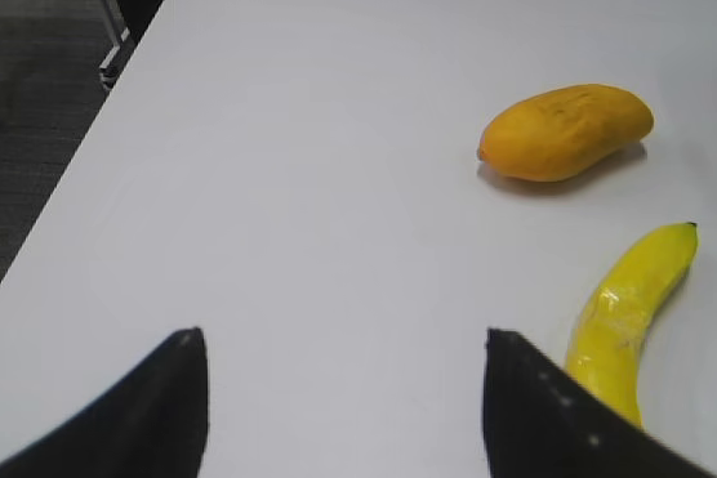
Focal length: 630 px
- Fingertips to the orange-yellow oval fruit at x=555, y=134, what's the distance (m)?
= 0.334
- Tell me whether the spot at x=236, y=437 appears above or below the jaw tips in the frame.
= below
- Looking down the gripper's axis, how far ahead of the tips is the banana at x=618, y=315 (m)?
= 0.183
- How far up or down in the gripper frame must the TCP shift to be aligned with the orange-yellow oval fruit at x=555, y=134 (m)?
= down: 0.027
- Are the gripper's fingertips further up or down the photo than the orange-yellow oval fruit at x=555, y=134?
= down
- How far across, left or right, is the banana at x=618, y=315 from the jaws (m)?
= right: 0.141
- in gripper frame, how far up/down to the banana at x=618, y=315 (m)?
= down: 0.092
